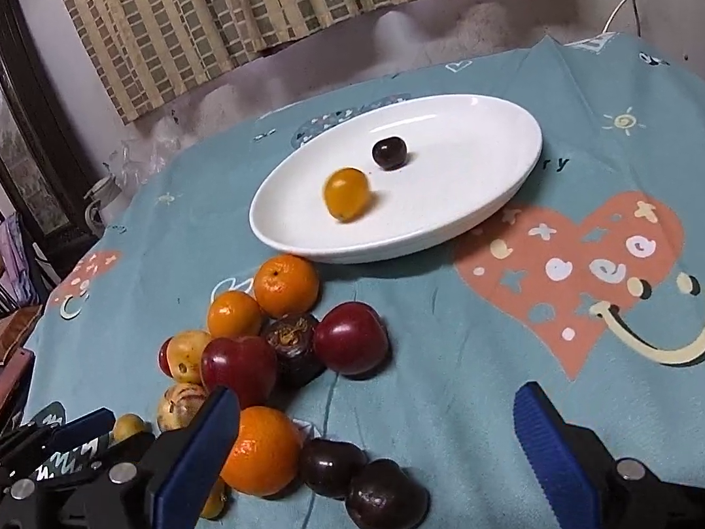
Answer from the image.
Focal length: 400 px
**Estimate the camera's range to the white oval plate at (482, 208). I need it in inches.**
9.3 in

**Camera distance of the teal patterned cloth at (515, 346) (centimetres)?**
19.6 cm

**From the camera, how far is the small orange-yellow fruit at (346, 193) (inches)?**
12.5 in

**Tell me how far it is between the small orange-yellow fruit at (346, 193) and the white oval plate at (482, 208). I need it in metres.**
0.124 m

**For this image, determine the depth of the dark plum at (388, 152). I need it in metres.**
0.358 m

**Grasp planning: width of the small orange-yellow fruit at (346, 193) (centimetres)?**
4.0 cm

